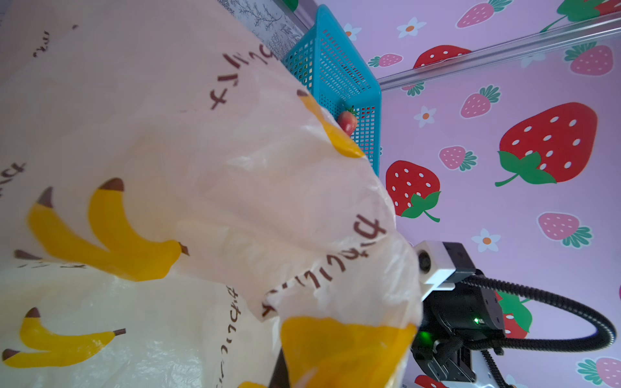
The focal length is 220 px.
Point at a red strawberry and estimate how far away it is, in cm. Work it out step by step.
Pixel: (546, 146)
Edges: (544, 111), (548, 182)
Size in pixels = √((548 - 544)² + (182 - 111)²) = 71 px
True size ≈ 17.0 cm
Distance = focal length × true size / size in pixels = 220 × 17.0 / 71 = 52.7 cm
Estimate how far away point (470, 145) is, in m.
0.639
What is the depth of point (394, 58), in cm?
64.0
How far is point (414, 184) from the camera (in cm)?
72.7
